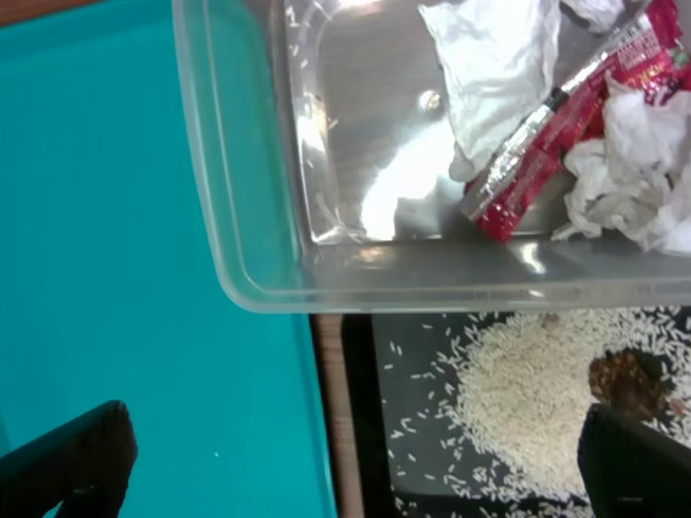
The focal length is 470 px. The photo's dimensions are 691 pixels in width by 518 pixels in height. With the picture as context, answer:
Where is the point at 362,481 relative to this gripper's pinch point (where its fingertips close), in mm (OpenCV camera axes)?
(10, 122, 233)

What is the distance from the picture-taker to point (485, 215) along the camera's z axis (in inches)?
9.31

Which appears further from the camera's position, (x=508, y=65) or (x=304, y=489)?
(x=304, y=489)

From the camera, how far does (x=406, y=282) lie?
215mm

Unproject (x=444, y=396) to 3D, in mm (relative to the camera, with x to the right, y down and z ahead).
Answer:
(64, 90, 303)

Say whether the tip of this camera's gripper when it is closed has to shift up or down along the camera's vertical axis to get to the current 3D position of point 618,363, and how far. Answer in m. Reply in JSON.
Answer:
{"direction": "down", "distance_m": 0.026}

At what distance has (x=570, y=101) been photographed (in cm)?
22.2

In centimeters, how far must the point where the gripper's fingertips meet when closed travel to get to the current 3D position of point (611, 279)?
13.8

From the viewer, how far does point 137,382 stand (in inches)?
14.10

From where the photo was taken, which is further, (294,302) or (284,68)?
(284,68)

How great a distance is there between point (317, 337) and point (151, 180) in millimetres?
158

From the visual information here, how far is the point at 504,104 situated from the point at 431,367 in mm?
165

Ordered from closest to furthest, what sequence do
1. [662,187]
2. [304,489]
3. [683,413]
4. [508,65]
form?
[662,187]
[508,65]
[683,413]
[304,489]

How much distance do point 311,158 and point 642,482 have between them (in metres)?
0.24

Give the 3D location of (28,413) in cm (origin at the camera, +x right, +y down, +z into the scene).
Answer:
(-26.4, 12.9, 39.1)

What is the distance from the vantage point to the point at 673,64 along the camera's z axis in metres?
0.22

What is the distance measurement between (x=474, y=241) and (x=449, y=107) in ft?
0.26

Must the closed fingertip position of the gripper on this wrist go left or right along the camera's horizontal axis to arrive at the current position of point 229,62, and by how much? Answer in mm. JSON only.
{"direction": "left", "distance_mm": 58}

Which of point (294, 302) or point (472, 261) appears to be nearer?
point (294, 302)

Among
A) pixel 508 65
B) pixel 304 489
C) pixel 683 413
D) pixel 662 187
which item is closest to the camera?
pixel 662 187

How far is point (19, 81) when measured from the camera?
335 millimetres

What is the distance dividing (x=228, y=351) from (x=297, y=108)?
0.17 m

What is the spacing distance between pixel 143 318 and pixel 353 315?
0.523ft

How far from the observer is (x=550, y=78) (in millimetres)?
223

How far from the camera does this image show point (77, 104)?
0.33 meters

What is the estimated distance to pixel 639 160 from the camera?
0.21 meters

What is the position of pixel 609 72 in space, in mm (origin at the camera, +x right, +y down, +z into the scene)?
(126, -89, 218)
